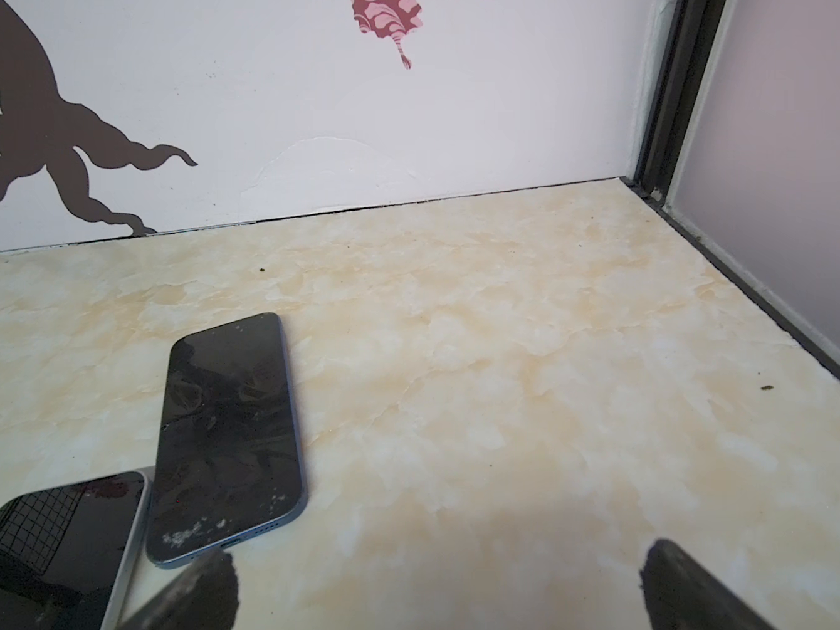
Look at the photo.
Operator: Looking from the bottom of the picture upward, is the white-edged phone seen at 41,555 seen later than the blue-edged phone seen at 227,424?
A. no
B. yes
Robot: A. no
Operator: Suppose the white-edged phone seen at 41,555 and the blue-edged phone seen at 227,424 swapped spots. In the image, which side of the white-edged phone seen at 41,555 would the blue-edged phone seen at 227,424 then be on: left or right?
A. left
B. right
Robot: A. left
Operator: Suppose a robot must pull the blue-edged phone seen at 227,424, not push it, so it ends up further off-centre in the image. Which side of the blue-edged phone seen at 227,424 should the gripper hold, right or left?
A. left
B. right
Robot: A. left
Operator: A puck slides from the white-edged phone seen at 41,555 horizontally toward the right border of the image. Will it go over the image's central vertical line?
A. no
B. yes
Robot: B. yes
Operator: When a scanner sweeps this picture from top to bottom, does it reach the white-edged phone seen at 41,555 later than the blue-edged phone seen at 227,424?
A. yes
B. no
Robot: A. yes
